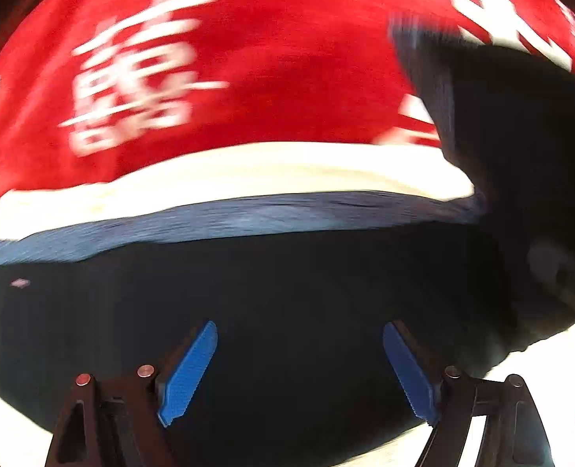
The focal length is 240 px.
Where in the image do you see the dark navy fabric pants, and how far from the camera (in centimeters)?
(281,301), 16.0 centimeters

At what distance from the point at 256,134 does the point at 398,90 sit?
142 mm

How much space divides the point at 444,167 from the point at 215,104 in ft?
0.887

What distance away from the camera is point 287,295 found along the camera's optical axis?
16.3cm

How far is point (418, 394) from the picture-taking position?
0.062 meters

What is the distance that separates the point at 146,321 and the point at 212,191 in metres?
0.125

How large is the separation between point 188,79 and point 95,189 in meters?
0.159

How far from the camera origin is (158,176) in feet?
0.683

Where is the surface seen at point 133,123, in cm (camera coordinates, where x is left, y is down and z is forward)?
(13.9, -10.1, 16.8)

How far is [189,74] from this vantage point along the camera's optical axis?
0.494 feet

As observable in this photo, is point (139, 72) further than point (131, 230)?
No

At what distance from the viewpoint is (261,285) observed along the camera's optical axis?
16.6 centimetres

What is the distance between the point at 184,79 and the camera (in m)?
0.153

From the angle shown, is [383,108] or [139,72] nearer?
[139,72]

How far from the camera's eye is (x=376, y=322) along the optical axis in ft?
0.505

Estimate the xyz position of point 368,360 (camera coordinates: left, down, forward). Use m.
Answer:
(-0.054, 0.085, 0.140)

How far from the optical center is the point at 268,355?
14.1 centimetres
